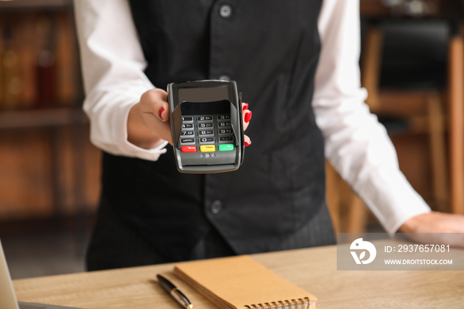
What would you say the width of the payment terminal at <206, 126> is? In inches, please. Round it. Just the number.
3
Distance of the payment terminal at <206, 126> from the lens? In inches, please. Round it. Just the number.
42
